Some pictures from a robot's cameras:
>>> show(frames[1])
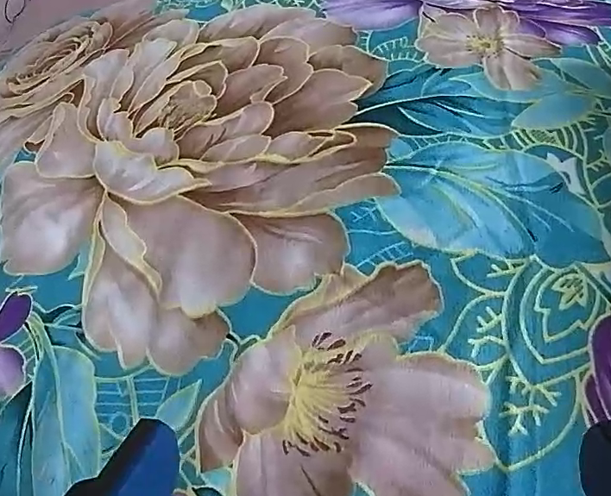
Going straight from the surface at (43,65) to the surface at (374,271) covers 38.6 cm.
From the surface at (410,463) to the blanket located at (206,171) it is 18.2 cm.
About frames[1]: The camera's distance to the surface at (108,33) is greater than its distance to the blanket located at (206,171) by 14.4 cm.
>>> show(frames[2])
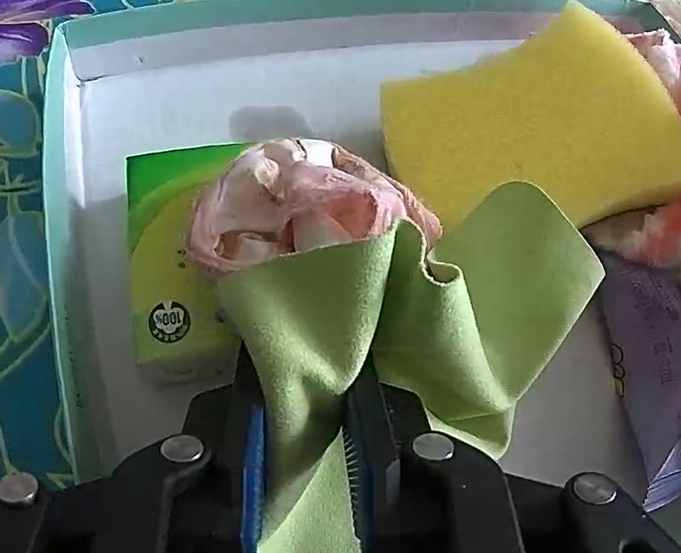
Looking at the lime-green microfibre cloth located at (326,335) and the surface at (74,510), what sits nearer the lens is the surface at (74,510).
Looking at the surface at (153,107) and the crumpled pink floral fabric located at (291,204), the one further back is the surface at (153,107).
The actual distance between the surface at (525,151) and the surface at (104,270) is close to 13.0 cm.
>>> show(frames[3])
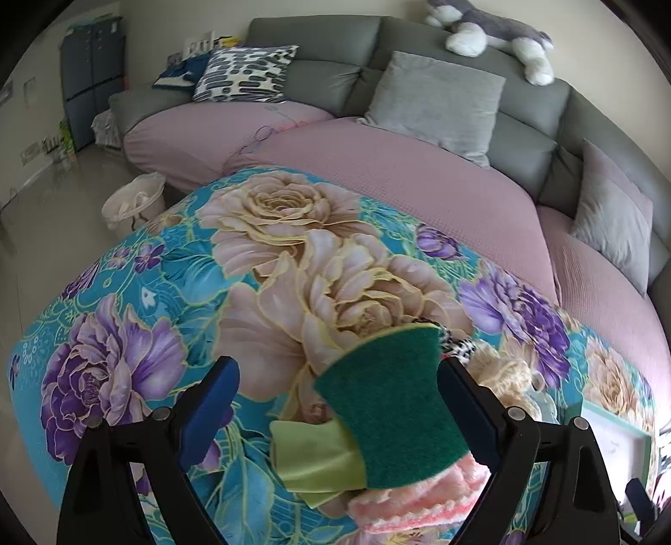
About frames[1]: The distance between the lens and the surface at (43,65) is 42.4 cm.
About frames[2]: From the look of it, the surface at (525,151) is 14.6 cm from the camera.
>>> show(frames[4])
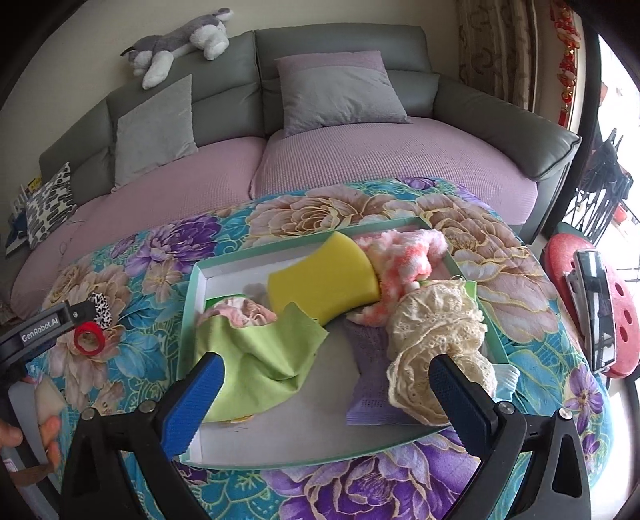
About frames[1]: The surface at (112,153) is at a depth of 31.0 cm.
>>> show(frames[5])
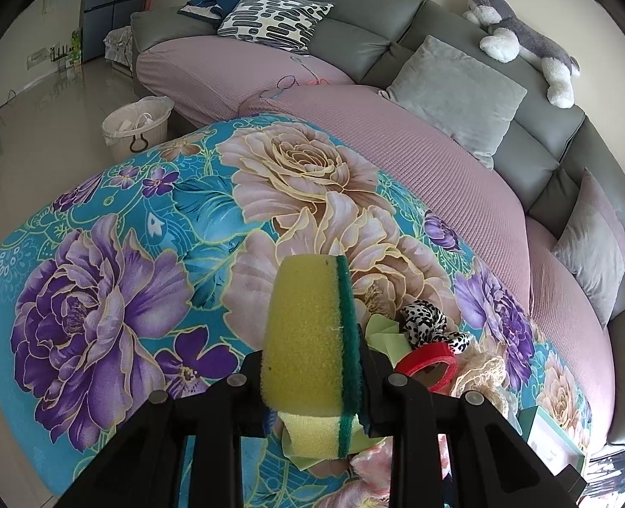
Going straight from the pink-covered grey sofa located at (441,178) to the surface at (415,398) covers 47.8 cm.
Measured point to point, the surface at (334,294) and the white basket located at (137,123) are 88.0 cm apart.
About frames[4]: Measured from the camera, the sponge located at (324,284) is 21.1 cm away.
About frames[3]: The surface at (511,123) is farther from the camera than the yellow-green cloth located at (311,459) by 48.0 cm.
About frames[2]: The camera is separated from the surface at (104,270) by 14.9 cm.
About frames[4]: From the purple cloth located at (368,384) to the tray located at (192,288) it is 21.4 cm.
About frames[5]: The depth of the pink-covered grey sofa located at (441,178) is 44.5 cm.
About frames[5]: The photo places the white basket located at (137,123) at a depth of 60.9 cm.
